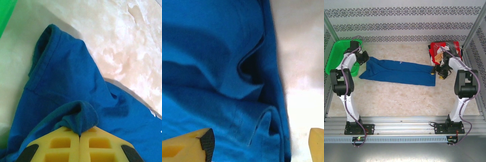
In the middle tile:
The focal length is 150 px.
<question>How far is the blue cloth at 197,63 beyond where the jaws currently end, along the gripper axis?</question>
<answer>about 50 mm</answer>
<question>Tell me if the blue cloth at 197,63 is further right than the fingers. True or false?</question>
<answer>false</answer>
